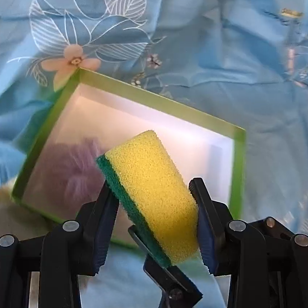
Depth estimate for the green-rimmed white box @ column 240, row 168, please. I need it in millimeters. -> 301 mm
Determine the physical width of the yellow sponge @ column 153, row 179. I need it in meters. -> 0.031 m
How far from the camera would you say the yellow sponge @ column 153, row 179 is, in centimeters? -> 9.8 cm
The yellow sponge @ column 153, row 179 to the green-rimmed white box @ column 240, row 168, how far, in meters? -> 0.241 m
